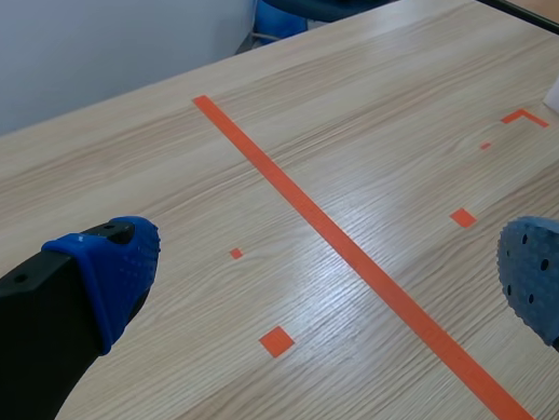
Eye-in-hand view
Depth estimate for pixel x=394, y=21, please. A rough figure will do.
Roughly 0.69 m
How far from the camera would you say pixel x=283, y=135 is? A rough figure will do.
Roughly 0.49 m
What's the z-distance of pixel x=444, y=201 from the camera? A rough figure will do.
Roughly 0.42 m
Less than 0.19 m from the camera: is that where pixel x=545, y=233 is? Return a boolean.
True
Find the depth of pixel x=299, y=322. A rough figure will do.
Roughly 0.34 m
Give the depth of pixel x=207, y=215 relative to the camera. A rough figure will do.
Roughly 0.41 m
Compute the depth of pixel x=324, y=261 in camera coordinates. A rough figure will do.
Roughly 0.37 m
